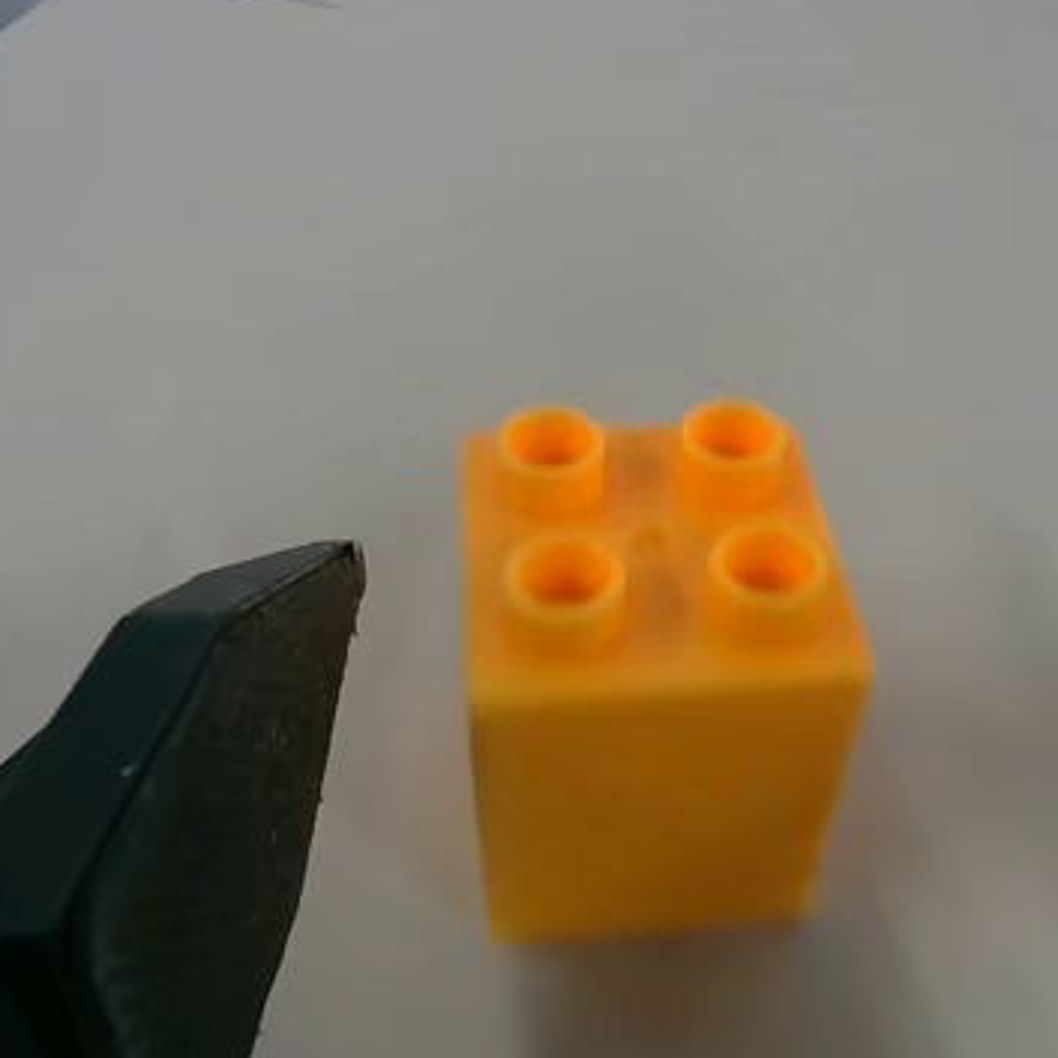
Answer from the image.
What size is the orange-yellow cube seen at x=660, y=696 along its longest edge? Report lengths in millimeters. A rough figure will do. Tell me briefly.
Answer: Maybe 49 mm.
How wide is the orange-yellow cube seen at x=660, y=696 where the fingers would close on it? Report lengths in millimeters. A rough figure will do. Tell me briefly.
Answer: About 32 mm, judging by the image.
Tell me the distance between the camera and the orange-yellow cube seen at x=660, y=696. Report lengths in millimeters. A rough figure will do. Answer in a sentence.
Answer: Its depth is about 94 mm.
